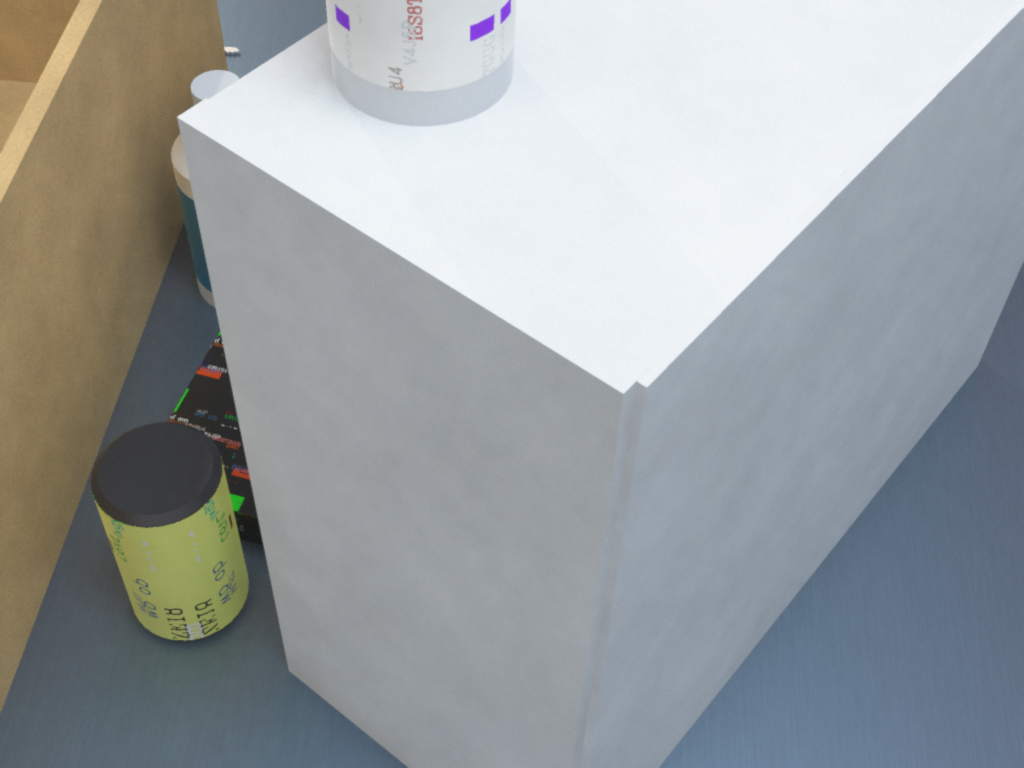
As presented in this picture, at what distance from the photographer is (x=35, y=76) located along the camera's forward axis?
108.0 cm

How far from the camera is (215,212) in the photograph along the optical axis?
1.620 ft

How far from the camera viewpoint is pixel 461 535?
20.57 inches

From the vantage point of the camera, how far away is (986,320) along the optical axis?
0.854m

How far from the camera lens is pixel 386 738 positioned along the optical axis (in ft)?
2.391

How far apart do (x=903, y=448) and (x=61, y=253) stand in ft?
1.670

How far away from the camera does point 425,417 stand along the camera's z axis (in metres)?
0.484

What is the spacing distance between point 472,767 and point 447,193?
0.330 metres

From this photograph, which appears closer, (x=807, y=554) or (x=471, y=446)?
(x=471, y=446)

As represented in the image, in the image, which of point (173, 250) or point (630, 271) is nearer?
point (630, 271)

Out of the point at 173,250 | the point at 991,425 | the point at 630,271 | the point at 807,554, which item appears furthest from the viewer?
the point at 173,250

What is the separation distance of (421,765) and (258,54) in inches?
24.95

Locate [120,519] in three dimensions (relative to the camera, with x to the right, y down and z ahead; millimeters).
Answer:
(-194, 67, 688)

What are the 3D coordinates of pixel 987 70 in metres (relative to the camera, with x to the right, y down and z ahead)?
(0.182, -0.120, 0.530)

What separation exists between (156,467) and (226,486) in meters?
0.038

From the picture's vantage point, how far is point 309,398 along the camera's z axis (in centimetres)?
53.7

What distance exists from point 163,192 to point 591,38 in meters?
0.511

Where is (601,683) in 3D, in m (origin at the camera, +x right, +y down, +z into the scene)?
(0.035, 0.116, 0.539)

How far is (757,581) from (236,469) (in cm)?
31.6

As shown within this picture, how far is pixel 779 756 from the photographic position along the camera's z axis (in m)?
0.744

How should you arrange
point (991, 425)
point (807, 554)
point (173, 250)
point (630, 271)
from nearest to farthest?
point (630, 271) < point (807, 554) < point (991, 425) < point (173, 250)

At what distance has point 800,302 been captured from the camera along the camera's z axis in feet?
1.594
